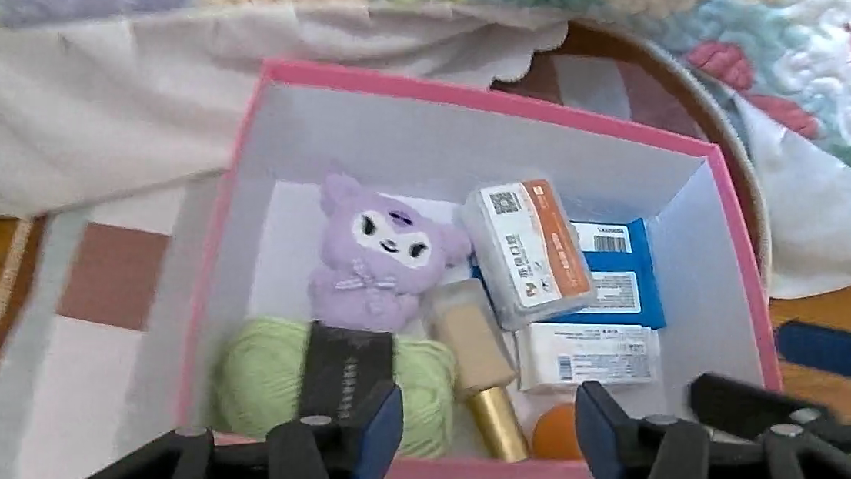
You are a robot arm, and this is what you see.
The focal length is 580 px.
- longest side of the orange-and-white label: 7.8 cm.
